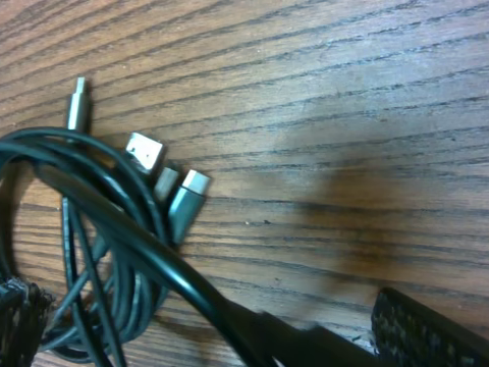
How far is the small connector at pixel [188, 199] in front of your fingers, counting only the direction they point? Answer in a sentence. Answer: The axial distance from the jaws to the small connector at pixel [188, 199] is 37 mm.
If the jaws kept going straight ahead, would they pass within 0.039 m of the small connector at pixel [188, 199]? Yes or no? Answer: yes
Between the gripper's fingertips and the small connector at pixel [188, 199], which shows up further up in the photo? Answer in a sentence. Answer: The small connector at pixel [188, 199] is further up in the photo.
